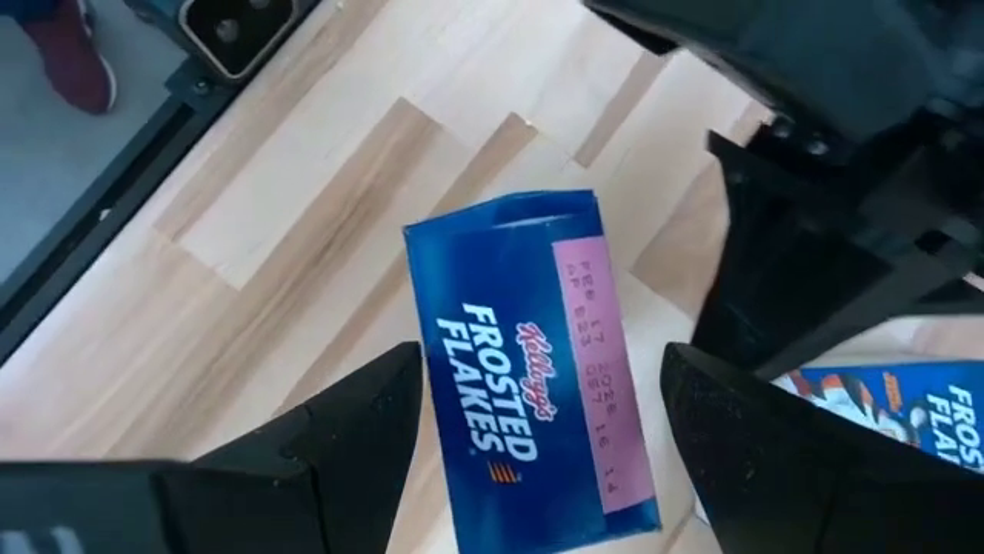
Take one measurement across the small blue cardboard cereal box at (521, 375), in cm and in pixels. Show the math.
True span ≈ 3.7 cm
Edges: (433, 392), (626, 355)
Apparent span = sqrt((626 - 433)^2 + (392 - 355)^2) = 197 px
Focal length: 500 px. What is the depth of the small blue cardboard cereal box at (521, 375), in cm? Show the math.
Distance = focal length * true span / apparent span = 500 * 3.7 / 197 = 9.4 cm
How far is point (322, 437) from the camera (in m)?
0.063
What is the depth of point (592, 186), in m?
0.228
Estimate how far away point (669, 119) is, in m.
0.235
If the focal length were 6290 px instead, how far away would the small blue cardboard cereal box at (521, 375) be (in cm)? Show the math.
Distance = focal length * true span / apparent span = 6290 * 3.7 / 197 = 118.1 cm
